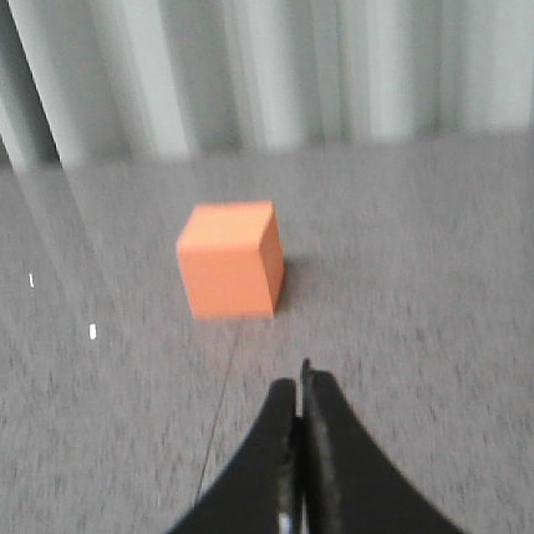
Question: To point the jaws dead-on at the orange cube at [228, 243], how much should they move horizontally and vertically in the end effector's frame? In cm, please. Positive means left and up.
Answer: (+4.8, -6.8)

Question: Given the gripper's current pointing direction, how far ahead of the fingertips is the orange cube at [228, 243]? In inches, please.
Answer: 11.5

